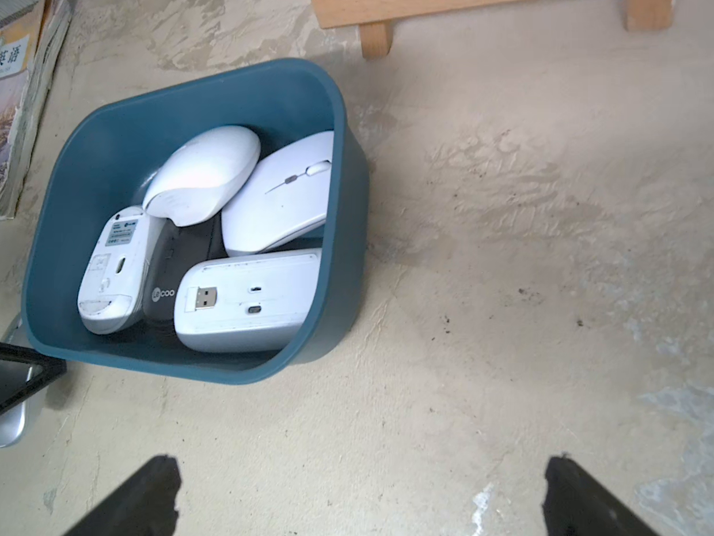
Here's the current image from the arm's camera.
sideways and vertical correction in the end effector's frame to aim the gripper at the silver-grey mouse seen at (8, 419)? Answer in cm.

Left by 26.5 cm, down by 14.0 cm.

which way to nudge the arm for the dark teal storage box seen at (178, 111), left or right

Left.

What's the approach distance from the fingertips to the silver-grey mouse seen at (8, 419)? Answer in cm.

About 14.5 cm.

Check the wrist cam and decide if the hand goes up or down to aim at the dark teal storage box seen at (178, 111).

Up.

